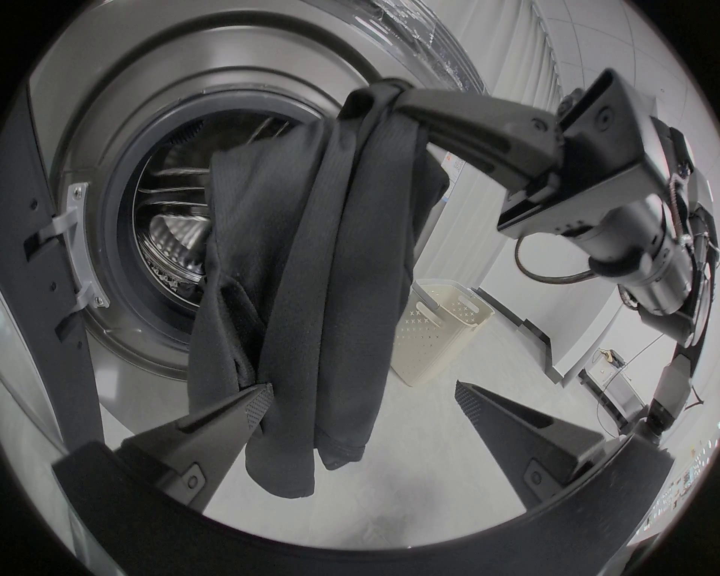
Operator: What is the depth value of the garment seen at (315, 262) in mm? Answer in JSON.
Robot: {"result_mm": 77}
Operator: What is the depth value of the spot at pixel (485, 252) in mm? Answer in JSON.
Robot: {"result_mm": 1684}
Operator: What is the depth value of the cream laundry basket seen at (443, 327) in mm? Answer in JSON.
Robot: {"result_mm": 572}
Operator: What is the depth value of the spot at pixel (352, 195) in mm? Answer in JSON.
Robot: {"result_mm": 74}
